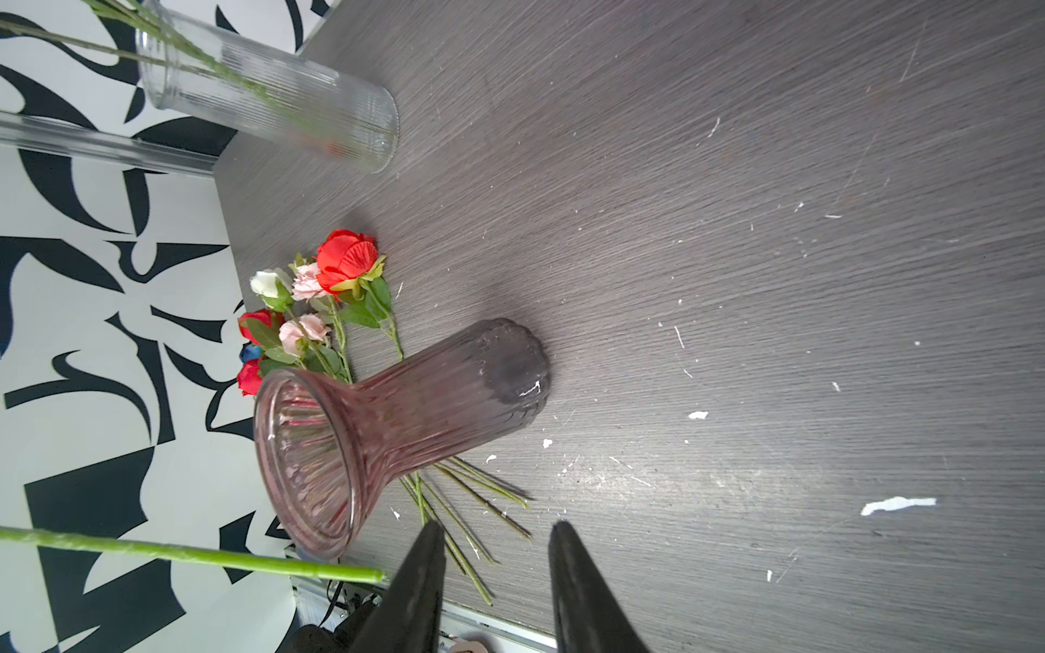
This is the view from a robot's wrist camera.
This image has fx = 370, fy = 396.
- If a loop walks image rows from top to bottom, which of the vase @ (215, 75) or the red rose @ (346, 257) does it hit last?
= the red rose
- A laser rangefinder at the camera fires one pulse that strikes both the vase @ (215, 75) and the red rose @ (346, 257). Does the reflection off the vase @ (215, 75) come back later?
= no
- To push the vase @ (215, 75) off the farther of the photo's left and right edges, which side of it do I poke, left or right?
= left
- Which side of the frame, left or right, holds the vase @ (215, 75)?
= left
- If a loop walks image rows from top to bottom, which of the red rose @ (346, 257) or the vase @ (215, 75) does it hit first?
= the vase
